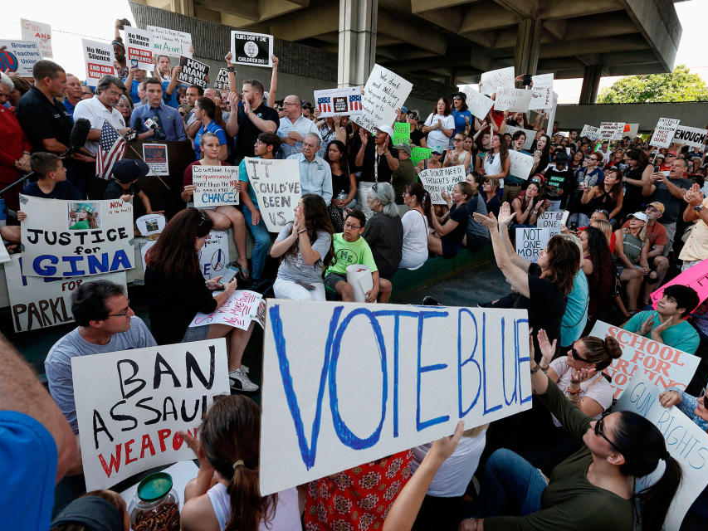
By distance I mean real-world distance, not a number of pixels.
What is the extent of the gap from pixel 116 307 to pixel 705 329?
5034 millimetres

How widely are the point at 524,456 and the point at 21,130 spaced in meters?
5.46

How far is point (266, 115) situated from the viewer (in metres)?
5.77

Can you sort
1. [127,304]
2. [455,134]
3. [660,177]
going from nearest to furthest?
1. [127,304]
2. [660,177]
3. [455,134]

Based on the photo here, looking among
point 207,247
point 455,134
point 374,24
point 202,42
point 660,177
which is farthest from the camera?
point 202,42

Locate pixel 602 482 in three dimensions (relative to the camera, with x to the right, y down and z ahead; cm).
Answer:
(112, 98, 179)

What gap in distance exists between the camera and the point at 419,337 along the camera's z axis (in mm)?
1439

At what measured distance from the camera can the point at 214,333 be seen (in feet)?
10.9

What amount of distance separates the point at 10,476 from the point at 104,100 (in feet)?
17.2

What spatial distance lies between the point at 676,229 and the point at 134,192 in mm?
8124

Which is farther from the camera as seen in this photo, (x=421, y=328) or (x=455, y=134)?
(x=455, y=134)

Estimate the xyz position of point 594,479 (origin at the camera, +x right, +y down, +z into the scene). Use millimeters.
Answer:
(1107, 986, 1821)

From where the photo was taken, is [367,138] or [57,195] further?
[367,138]

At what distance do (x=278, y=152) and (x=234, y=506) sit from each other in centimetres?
495

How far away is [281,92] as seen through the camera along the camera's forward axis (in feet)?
64.2

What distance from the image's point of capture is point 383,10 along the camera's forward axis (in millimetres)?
19892

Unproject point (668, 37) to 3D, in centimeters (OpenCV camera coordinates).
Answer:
(1783, -1291, 2229)

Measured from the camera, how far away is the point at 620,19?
19.0m

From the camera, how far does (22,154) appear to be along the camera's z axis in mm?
4196

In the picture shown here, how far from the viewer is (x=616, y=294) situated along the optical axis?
5.07 meters

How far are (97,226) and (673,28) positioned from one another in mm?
30944

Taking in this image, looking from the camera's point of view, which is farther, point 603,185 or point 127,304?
point 603,185

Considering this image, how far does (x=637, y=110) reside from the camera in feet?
79.3
